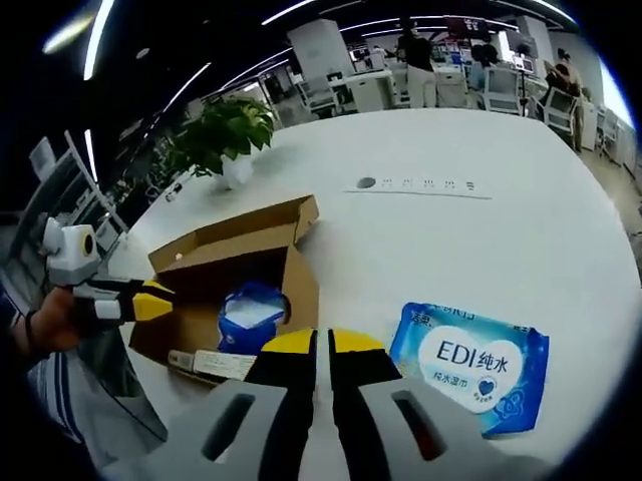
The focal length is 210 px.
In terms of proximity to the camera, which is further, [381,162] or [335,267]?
[381,162]

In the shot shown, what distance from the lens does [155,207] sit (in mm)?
1076

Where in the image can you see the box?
[236,271]

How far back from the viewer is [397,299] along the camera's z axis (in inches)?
9.26

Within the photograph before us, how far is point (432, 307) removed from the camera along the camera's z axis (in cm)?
17.3

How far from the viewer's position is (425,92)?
179.9 centimetres

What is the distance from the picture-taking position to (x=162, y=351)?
249 millimetres

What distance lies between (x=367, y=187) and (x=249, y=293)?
0.296 m

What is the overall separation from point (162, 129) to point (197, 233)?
638.5 centimetres

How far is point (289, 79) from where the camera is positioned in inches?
170.82

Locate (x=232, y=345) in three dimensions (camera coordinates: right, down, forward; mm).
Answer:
(-104, 126, 206)

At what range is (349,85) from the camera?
2.359 metres

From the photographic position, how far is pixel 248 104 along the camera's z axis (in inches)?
20.59

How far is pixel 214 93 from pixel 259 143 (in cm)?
592.0

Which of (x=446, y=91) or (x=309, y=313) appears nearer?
(x=309, y=313)

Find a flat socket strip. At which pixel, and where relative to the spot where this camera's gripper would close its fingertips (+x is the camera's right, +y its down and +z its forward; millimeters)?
[421,184], offset (177, -153, 233)

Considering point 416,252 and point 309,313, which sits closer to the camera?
point 309,313

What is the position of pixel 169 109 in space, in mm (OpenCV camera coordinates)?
(-4288, -3559, 3937)

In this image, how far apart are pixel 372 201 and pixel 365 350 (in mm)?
320
